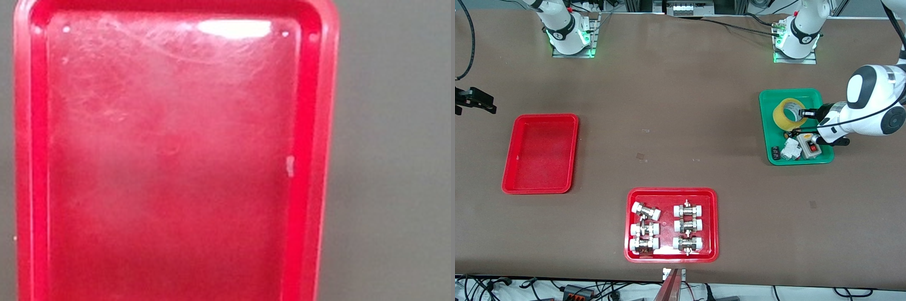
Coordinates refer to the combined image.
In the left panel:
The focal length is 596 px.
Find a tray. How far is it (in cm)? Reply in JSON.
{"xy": [172, 169], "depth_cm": 53.6}
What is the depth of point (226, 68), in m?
0.518
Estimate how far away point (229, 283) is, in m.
0.557
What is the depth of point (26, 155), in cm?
50.5
